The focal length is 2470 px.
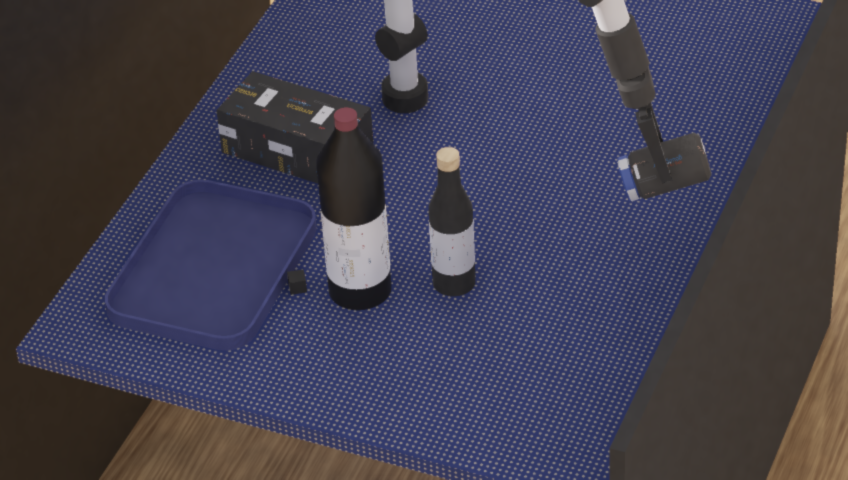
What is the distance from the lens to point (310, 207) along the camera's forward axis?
138.98 inches

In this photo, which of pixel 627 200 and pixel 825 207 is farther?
pixel 825 207

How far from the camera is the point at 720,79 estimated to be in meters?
3.742

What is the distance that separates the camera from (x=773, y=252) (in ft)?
11.983

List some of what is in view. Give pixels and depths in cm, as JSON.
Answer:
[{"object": "jar", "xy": [679, 163], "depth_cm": 331.2}]

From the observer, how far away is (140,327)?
3383 millimetres

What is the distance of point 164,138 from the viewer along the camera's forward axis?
406.4 cm

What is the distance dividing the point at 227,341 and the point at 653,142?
63.3 centimetres

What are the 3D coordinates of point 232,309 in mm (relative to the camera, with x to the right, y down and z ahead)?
(-264, 96, 3410)

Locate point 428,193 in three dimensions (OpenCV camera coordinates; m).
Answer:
(0.007, -0.067, 3.577)

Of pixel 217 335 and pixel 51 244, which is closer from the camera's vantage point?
pixel 217 335

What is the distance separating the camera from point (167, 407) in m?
4.245

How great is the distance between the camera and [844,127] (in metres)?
3.995

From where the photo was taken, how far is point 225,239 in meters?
3.518

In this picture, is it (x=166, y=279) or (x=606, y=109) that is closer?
(x=166, y=279)

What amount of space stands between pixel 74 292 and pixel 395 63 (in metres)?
0.597

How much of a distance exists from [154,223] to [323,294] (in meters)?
0.279

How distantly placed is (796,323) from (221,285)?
104.0cm
